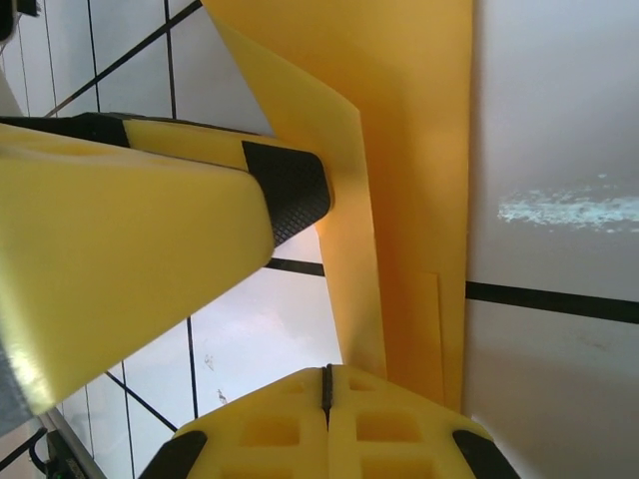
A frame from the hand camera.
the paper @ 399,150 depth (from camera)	9.3 centimeters
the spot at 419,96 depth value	8.8 centimeters
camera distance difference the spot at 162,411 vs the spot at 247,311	7.2 centimeters
